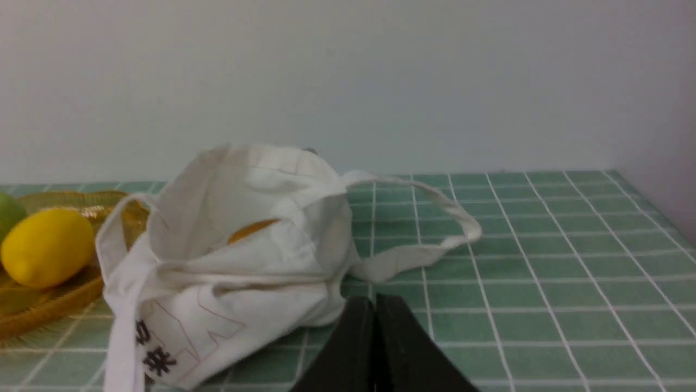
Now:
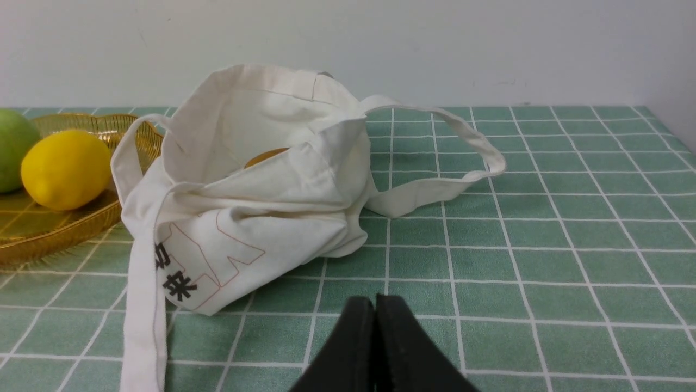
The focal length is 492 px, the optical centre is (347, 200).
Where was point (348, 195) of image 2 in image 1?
[329, 267]
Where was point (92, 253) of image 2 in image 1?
[72, 330]
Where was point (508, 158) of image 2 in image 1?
[484, 224]
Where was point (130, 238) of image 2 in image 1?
[111, 314]
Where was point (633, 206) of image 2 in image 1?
[606, 266]
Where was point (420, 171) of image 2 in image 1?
[401, 236]
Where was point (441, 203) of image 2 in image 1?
[422, 268]
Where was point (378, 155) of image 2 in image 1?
[360, 223]
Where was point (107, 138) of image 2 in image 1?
[94, 214]
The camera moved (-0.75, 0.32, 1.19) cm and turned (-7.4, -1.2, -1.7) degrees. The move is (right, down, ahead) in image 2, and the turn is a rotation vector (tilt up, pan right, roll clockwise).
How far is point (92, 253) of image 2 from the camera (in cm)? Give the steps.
Same point in image 1: (72, 330)
Lens distortion: small
Without the rotation = (72, 330) rotated by (7.4, 1.2, 1.7) degrees = (89, 255)
Disparity in x = 89 - 92 = -3 px, too small to triangulate
Estimated depth ≈ 35.1 cm
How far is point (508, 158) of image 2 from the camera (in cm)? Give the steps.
Same point in image 1: (484, 224)
Lens distortion: small
Without the rotation = (484, 224) rotated by (7.4, 1.2, 1.7) degrees = (496, 165)
Disparity in x = 496 - 508 = -12 px
Pixels from centre = 496 - 347 = 149 px
Depth = (focal length · move right - pixels from centre · move ahead) / disparity = (492 · (-0.75) - 149 · 1.19) / (-12) = (-369 - 177.31) / (-12) = -546.31 / (-12) = 45.5 cm
